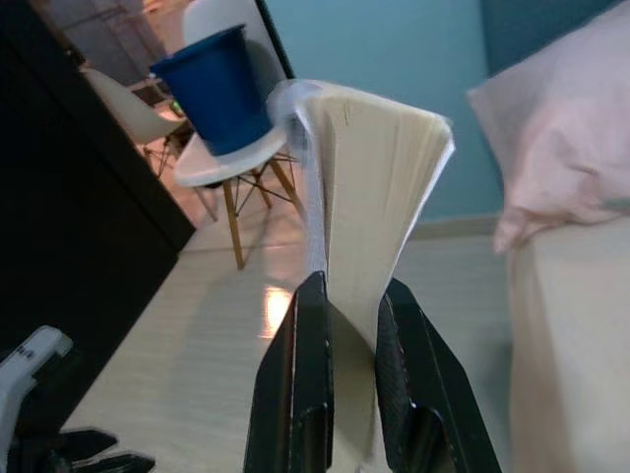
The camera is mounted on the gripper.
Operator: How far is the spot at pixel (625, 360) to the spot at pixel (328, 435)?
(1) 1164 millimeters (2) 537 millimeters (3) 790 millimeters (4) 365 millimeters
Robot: (4) 365 millimeters
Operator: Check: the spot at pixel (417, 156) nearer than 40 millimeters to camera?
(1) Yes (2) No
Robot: (2) No
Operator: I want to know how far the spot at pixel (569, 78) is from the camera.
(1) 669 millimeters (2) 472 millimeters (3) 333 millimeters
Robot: (2) 472 millimeters
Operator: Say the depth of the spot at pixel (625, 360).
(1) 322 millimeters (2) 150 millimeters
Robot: (1) 322 millimeters
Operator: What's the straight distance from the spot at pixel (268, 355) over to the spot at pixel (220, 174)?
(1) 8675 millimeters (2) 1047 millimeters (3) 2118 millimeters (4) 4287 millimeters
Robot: (2) 1047 millimeters
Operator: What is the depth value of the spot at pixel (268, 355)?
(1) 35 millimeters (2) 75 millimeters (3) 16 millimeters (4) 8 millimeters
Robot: (2) 75 millimeters
